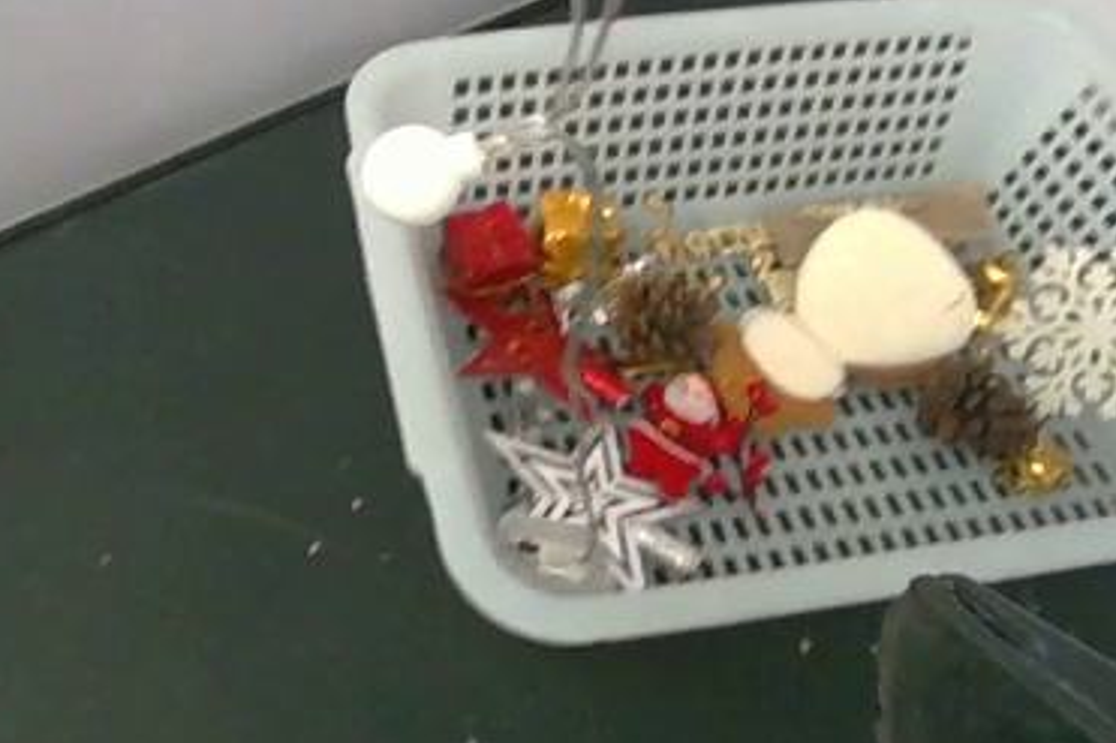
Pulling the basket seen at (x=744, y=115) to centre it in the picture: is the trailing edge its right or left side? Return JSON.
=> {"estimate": "right"}
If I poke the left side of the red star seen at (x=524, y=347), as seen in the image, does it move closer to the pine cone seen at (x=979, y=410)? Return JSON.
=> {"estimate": "yes"}
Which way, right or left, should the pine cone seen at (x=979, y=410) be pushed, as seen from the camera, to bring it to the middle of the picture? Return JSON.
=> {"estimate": "left"}
